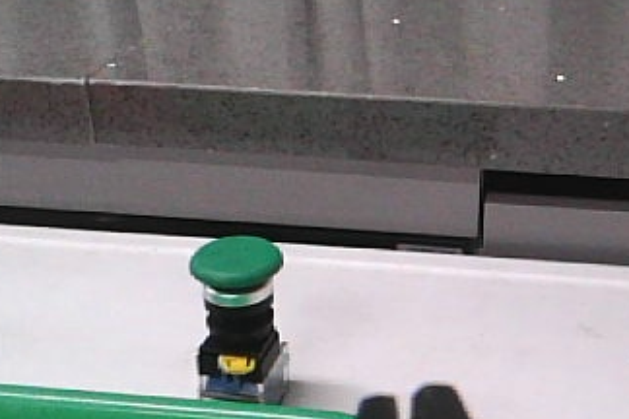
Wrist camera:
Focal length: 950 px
the green button located at <239, 262> est. width - 3.7cm
distance camera to the green button located at <239, 262> - 39.2cm
